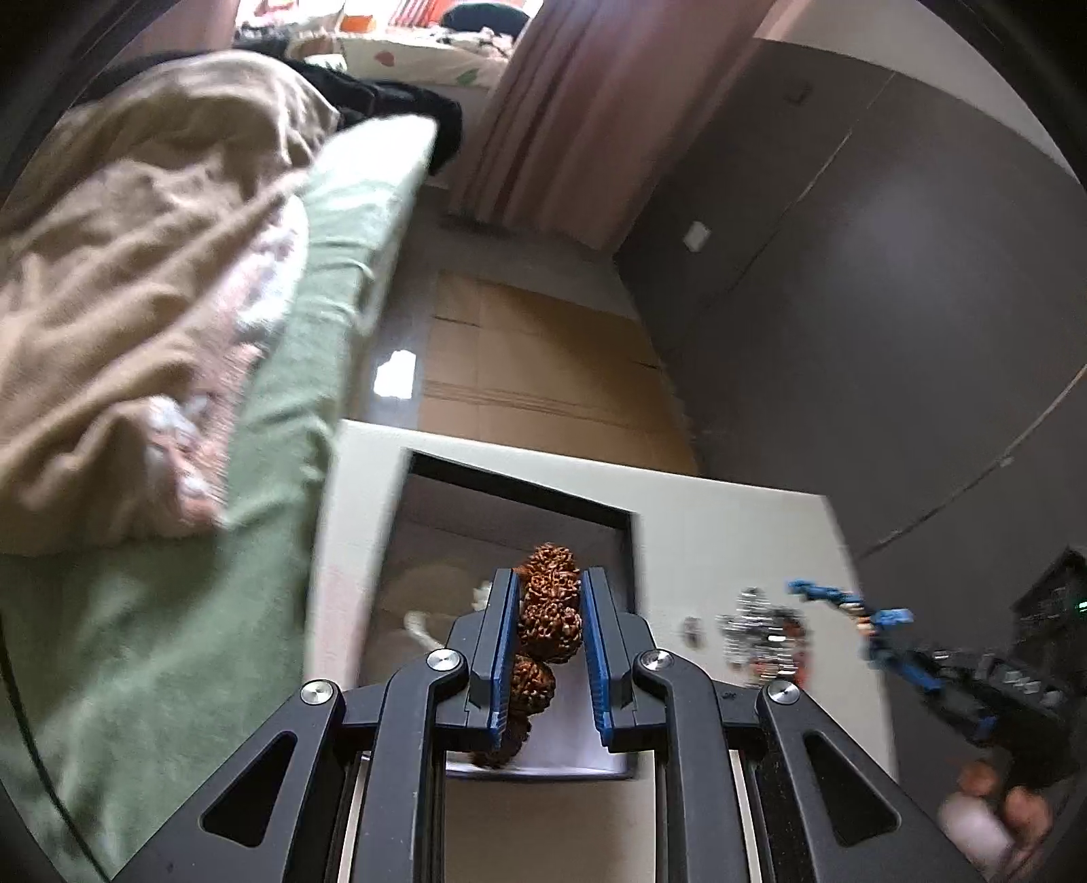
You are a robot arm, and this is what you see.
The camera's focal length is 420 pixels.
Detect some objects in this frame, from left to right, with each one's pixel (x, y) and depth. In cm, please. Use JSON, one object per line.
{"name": "gray open box", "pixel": [454, 525], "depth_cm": 16.6}
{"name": "brown cardboard sheet", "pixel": [505, 365], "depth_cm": 95.7}

